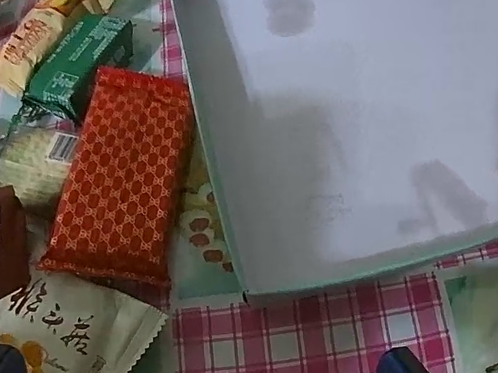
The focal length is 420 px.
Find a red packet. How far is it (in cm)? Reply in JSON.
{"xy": [111, 228], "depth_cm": 19.1}
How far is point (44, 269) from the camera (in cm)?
18.6
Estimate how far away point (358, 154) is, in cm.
20.1
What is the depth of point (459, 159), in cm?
18.8
